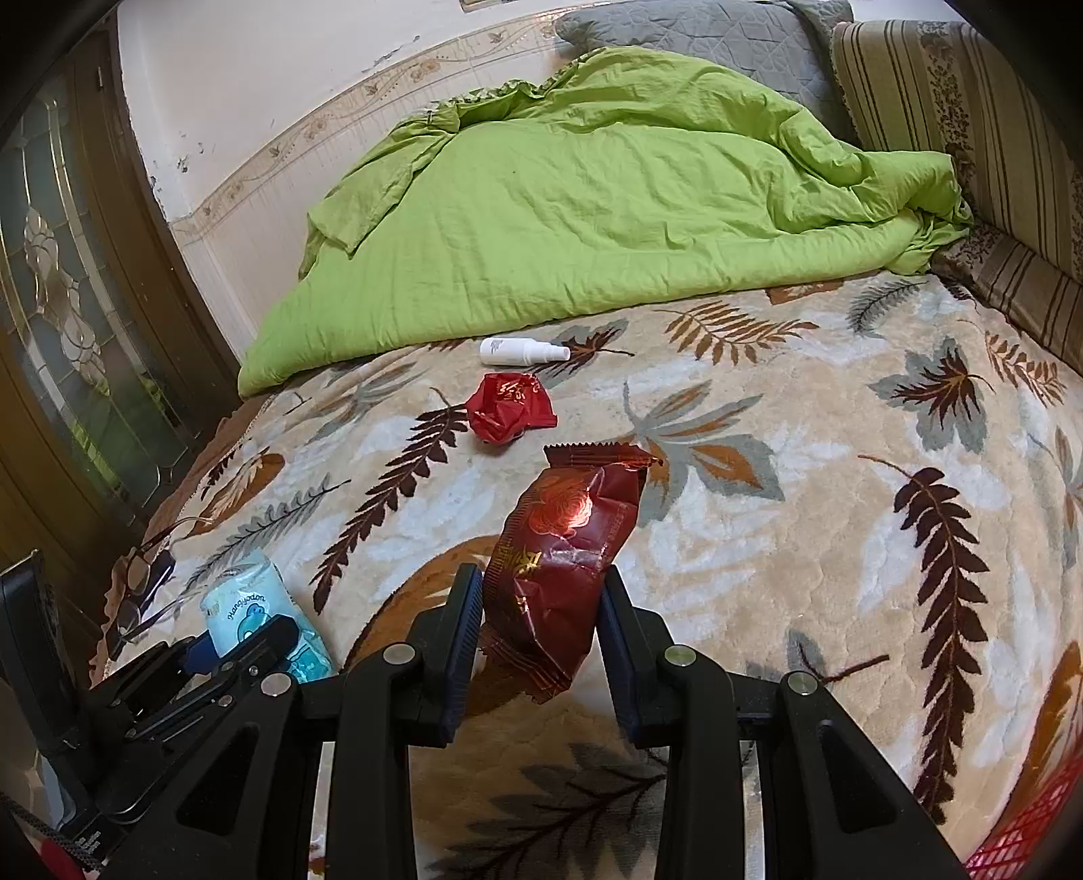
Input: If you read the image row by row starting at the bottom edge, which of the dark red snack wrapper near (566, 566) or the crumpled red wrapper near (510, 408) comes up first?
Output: The dark red snack wrapper
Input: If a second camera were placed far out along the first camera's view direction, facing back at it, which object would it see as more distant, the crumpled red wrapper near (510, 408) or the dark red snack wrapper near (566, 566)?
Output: The dark red snack wrapper
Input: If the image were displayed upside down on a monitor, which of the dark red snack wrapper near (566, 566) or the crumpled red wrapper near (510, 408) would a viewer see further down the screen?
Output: The crumpled red wrapper
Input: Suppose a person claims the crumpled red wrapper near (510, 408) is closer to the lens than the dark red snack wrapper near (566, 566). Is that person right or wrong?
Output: Wrong
